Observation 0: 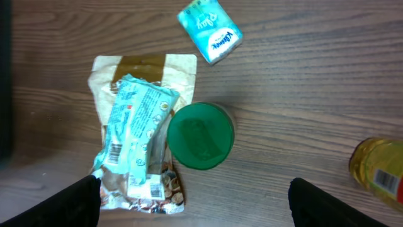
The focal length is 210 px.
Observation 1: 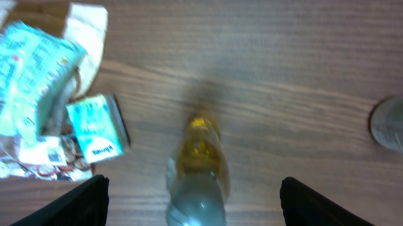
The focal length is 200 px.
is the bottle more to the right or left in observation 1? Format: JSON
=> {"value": "right"}
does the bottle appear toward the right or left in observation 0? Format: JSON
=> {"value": "right"}
